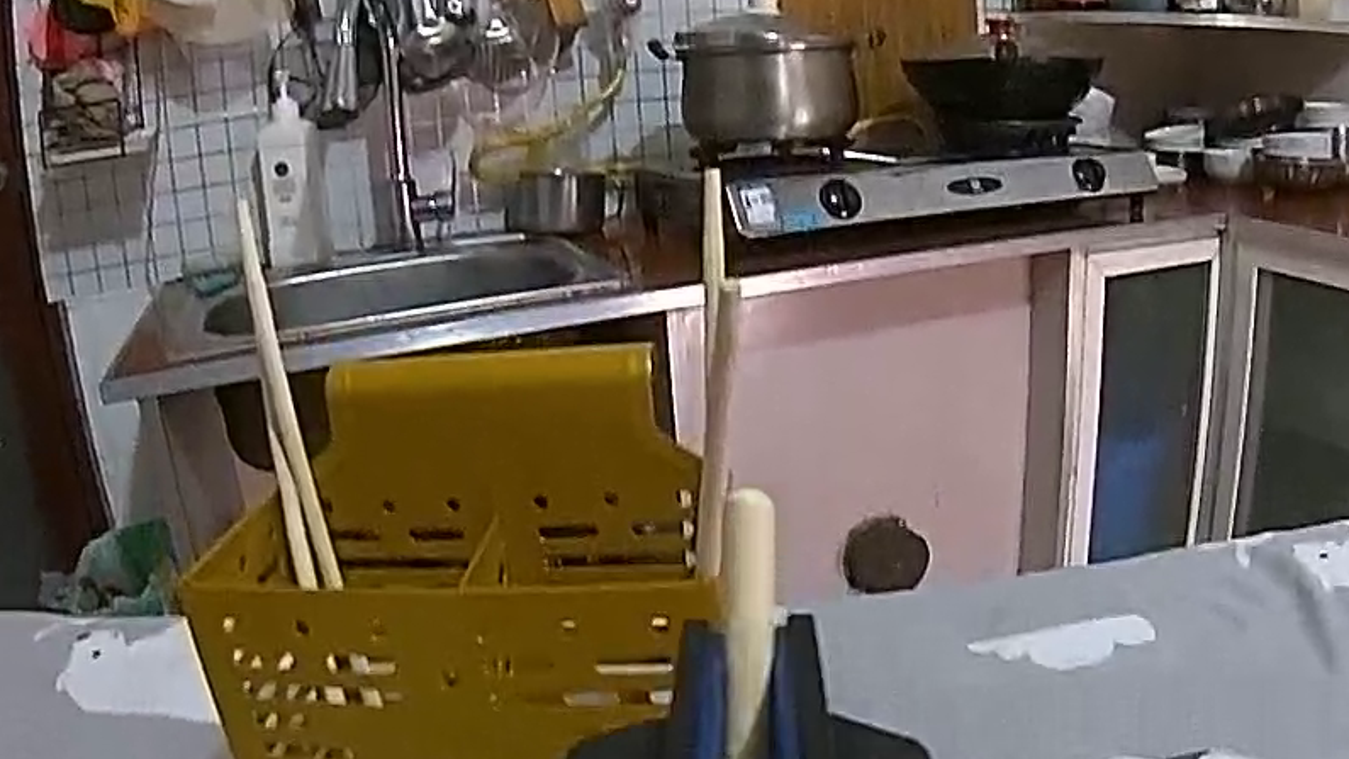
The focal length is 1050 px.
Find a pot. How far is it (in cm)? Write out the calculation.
Position in the image: (759, 82)
Edges: (683, 84), (854, 74)
Apparent size = √((854 − 683)² + (84 − 74)²) = 171 px
Physical size ≈ 22.9 cm
Depth = focal length × physical size ÷ apparent size = 1050 × 22.9 ÷ 171 = 140.6 cm
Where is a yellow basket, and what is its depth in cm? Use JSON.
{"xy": [504, 503], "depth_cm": 32.1}
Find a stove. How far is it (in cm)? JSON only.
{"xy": [779, 196], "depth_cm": 123.8}
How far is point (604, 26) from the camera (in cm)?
153.8
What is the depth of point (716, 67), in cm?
133.3
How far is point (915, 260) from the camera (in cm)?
123.8
